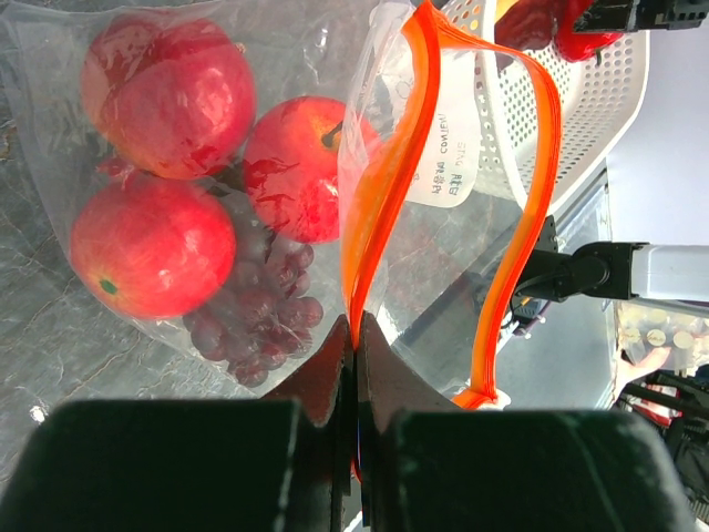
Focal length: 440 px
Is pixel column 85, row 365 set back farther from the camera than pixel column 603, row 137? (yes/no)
No
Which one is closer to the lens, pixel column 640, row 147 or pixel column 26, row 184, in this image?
Pixel column 26, row 184
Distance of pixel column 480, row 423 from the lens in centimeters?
3.3 centimetres
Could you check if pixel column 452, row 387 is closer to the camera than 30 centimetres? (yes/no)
No
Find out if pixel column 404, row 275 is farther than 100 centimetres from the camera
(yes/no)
No
